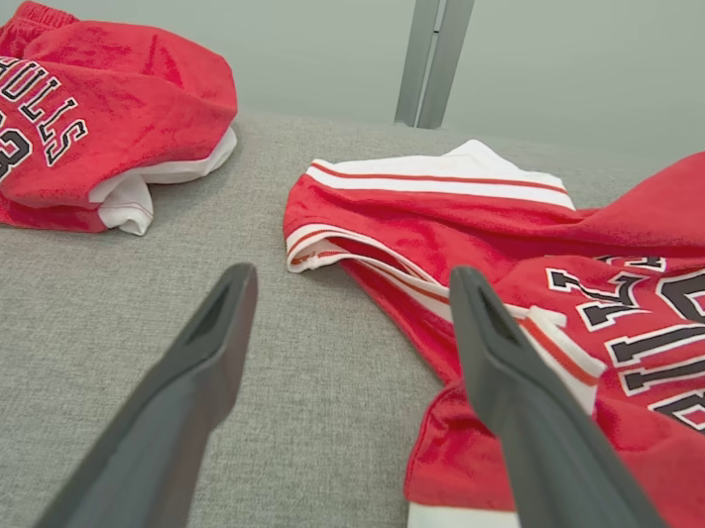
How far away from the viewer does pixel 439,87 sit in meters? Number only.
0.717
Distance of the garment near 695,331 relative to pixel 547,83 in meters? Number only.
0.596
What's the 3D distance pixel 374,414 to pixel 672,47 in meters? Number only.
0.755
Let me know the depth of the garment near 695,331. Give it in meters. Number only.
0.213
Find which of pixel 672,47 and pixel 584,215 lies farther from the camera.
pixel 672,47
